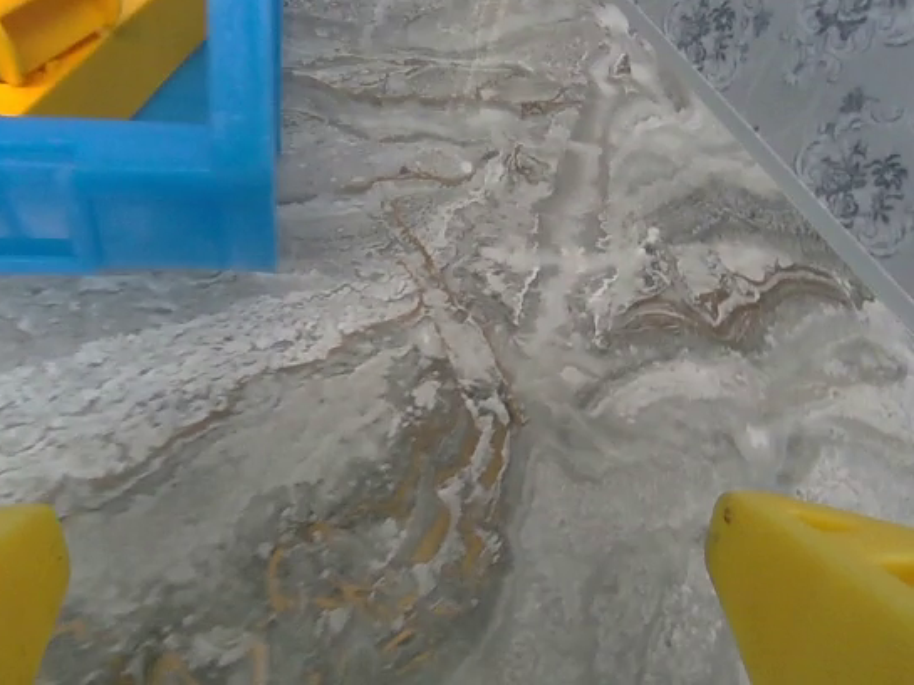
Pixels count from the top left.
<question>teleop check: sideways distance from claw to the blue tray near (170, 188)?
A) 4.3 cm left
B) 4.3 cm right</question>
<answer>A</answer>
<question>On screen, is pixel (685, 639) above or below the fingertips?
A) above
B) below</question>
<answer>B</answer>
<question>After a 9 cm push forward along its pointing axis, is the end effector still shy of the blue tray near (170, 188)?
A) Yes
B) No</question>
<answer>B</answer>
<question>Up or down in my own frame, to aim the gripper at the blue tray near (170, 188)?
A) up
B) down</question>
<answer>A</answer>
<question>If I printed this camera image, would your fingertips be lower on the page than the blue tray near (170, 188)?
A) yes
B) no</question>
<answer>A</answer>
